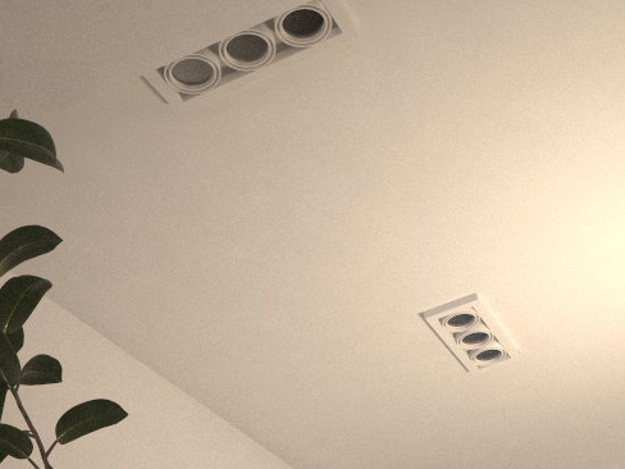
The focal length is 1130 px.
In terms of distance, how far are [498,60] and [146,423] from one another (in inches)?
86.6

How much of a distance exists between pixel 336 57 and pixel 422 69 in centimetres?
30

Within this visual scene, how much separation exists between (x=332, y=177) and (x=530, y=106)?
2.48 feet

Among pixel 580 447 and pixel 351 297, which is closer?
pixel 351 297

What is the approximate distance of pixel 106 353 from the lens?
4807 mm

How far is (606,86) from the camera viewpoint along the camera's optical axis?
393 centimetres

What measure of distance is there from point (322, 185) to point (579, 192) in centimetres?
103

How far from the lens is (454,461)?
249 inches

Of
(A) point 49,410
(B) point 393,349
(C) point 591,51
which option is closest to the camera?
(C) point 591,51

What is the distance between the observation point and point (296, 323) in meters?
4.94

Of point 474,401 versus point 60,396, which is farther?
point 474,401

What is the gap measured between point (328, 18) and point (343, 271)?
1.36m

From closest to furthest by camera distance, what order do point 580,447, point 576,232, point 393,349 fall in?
point 576,232 < point 393,349 < point 580,447

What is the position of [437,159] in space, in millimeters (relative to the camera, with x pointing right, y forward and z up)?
(455, 4154, 272)

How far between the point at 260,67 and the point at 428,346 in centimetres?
202

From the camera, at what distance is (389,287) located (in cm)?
480

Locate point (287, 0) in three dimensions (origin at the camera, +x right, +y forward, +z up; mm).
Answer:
(-64, 3323, 654)

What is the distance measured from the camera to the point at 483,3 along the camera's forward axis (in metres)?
3.57

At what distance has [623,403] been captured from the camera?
599cm

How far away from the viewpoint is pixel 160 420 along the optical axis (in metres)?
4.99

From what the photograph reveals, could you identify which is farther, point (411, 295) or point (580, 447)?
point (580, 447)

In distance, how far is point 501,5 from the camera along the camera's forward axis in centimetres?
359

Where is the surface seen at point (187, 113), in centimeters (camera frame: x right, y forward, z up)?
(-40, 383, 39)
